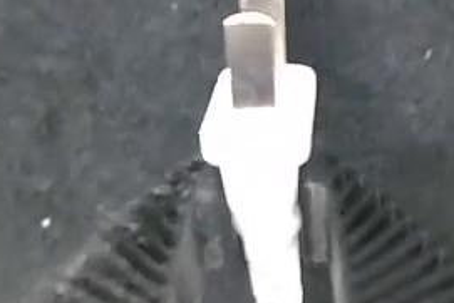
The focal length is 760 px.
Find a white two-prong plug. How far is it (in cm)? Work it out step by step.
Location: (258, 123)
Edges: (200, 146), (309, 154)
Size in pixels = sqrt((309 - 200)^2 + (154 - 146)^2) = 109 px
Actual size ≈ 1.5 cm
Distance from the camera = focal length * actual size / size in pixels = 760 * 1.5 / 109 = 10.5 cm
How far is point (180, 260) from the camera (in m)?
0.099
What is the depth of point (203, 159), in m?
0.117
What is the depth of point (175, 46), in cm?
11.2
